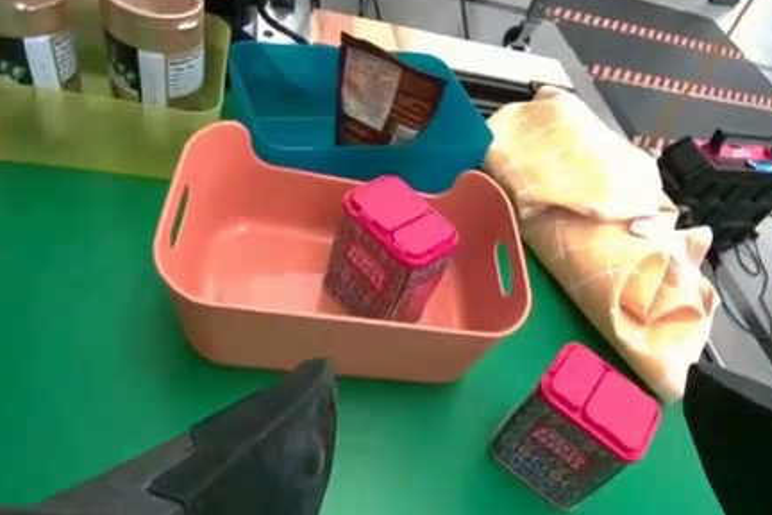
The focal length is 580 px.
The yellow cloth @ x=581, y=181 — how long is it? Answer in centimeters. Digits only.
27.8
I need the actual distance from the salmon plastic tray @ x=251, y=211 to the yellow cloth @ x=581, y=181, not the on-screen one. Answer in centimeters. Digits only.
26.2
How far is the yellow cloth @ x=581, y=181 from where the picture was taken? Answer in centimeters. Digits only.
48.1
